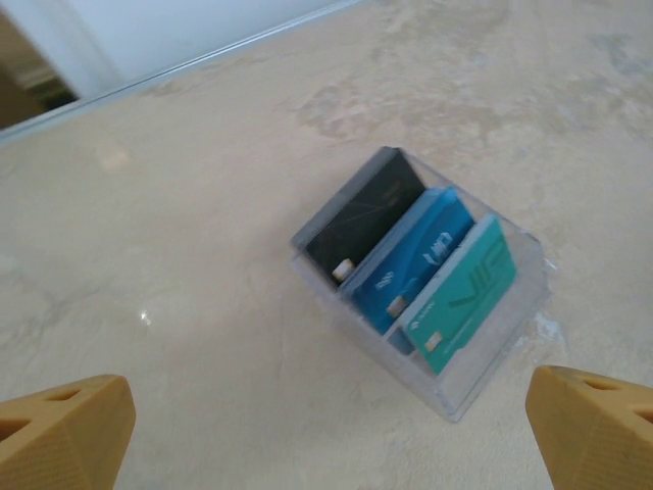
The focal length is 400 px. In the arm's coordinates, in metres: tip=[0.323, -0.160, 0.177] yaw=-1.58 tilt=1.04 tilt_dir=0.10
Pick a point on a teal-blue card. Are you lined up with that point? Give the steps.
Teal-blue card: pixel (467, 286)
Where the gripper would land, going straight down: (372, 452)
Error right in the picture: about 0.062 m
Error up in the picture: about 0.081 m
Picture right, in the arm's axes = (cos(yaw), sin(yaw)) = (cos(-1.58), sin(-1.58)) = (-0.009, -1.000)
Picture up, in the arm's axes = (-sin(yaw), cos(yaw)) = (1.000, -0.009)
Move = error right * picture right + error up * picture up = 0.062 * (-0.009, -1.000) + 0.081 * (1.000, -0.009) = (0.080, -0.063) m
New position = tip + move = (0.323, -0.160) + (0.080, -0.063) = (0.403, -0.223) m
Length of the move = sqrt(0.080^2 + (-0.063)^2) = 0.102 m
Lined up (within 0.02 m)? 0.102 >= 0.02, so no
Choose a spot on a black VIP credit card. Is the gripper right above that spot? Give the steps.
Black VIP credit card: pixel (370, 203)
Where the gripper would land, going straight down: (372, 452)
Error right in the picture: about 0.011 m
Error up in the picture: about 0.124 m
Picture right, in the arm's axes = (cos(yaw), sin(yaw)) = (cos(-1.58), sin(-1.58)) = (-0.009, -1.000)
Picture up, in the arm's axes = (-sin(yaw), cos(yaw)) = (1.000, -0.009)
Move = error right * picture right + error up * picture up = 0.011 * (-0.009, -1.000) + 0.124 * (1.000, -0.009) = (0.124, -0.012) m
New position = tip + move = (0.323, -0.160) + (0.124, -0.012) = (0.447, -0.172) m
Length of the move = sqrt(0.124^2 + (-0.012)^2) = 0.125 m
Lined up (within 0.02 m)? 0.125 >= 0.02, so no
